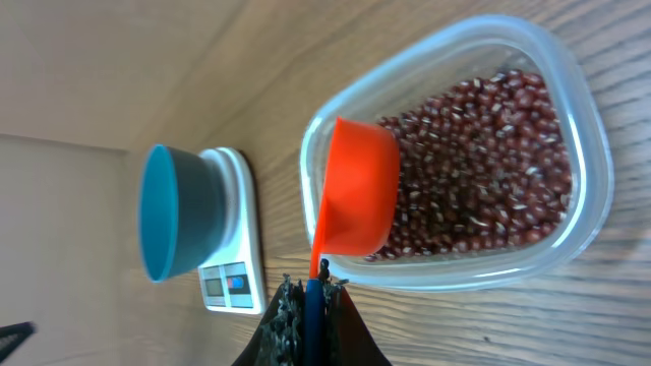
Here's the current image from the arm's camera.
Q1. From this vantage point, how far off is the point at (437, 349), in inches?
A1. ~8.9 in

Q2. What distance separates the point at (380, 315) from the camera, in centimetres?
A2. ~26.4 cm

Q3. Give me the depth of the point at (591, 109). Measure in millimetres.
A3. ~116 mm

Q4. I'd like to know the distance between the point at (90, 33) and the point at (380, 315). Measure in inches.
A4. ~23.9 in

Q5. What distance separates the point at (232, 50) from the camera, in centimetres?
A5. ~50.2 cm

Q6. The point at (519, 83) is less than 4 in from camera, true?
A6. no

